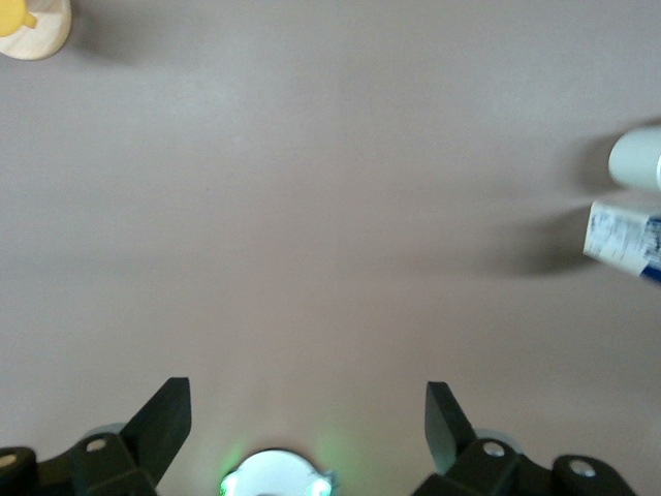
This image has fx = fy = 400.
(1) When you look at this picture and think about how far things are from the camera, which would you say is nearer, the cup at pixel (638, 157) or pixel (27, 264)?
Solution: cup at pixel (638, 157)
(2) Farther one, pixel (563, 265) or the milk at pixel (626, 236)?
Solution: pixel (563, 265)
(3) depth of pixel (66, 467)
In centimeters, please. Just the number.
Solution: 10
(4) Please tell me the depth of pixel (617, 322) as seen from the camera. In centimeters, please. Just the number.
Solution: 61
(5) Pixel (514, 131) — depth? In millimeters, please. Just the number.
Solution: 534
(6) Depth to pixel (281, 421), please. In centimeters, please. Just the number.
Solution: 68
